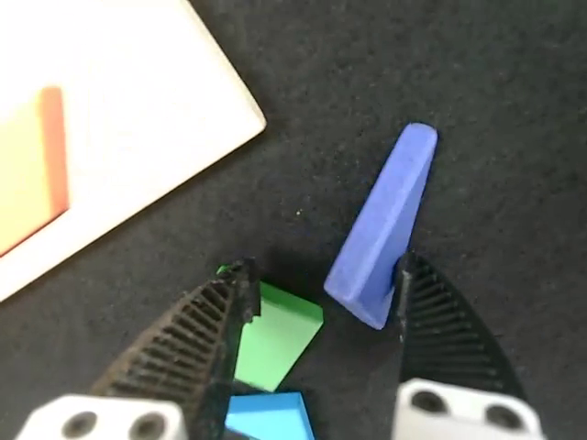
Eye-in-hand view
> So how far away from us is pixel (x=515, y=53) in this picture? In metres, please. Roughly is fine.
Roughly 0.10 m.
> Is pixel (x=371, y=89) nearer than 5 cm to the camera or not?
no
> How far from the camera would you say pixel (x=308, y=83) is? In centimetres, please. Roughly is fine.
Somewhere near 10 cm.
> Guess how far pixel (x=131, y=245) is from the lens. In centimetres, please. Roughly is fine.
Roughly 13 cm from the viewpoint.
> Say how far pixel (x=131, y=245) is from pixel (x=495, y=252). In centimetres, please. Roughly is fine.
11 cm
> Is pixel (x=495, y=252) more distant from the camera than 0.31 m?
no
